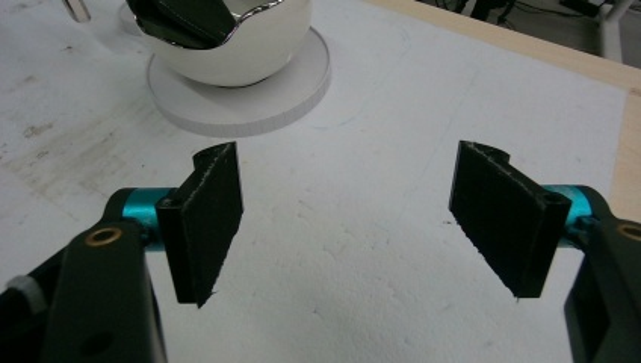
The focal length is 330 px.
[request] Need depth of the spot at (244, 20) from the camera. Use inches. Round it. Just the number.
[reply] 8
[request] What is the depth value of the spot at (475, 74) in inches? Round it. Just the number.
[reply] 12
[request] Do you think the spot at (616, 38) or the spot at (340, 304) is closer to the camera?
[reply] spot at (340, 304)
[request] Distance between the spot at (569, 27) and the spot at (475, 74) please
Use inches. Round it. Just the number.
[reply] 65
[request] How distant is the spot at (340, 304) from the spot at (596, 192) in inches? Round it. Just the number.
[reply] 6
